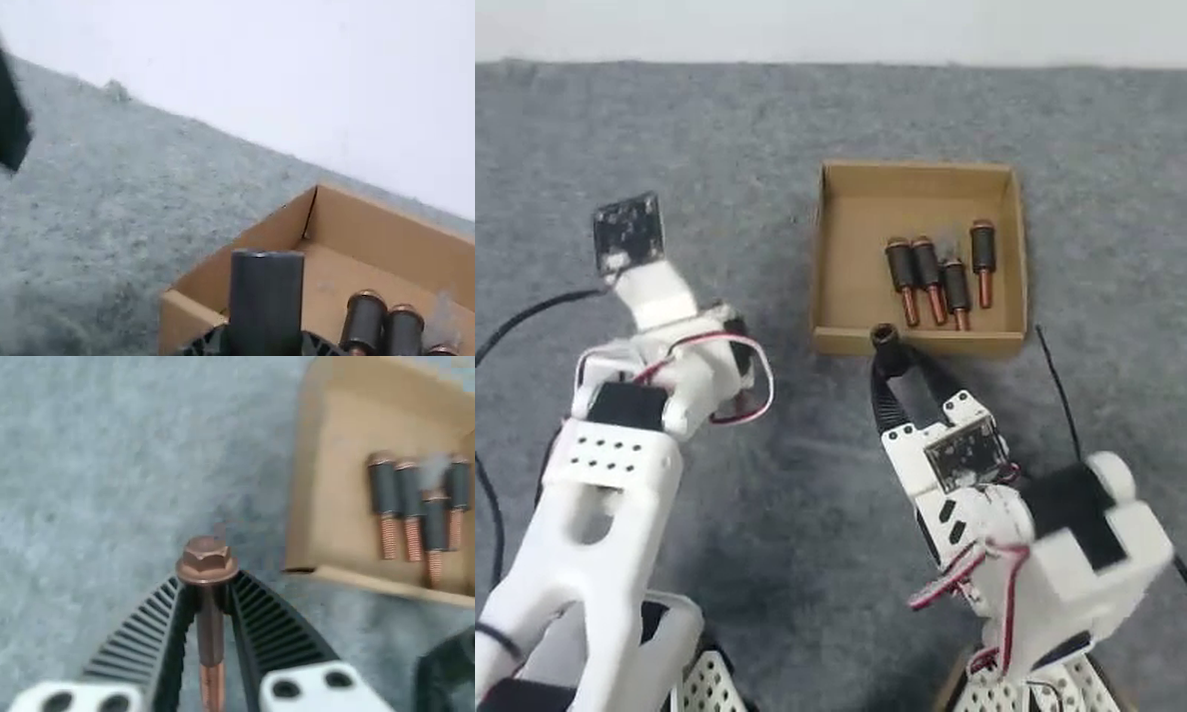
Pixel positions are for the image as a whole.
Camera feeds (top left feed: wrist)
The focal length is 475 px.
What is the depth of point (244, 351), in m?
0.115
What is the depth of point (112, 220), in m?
0.291
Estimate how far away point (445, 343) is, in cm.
22.6
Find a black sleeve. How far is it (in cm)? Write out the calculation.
Pixel: (266, 321)
Edges: (229, 325), (301, 325)
Size in pixels = 301 - 229 = 72 px
Real size ≈ 1.8 cm
Depth = focal length × real size / size in pixels = 475 × 1.8 / 72 = 11.9 cm
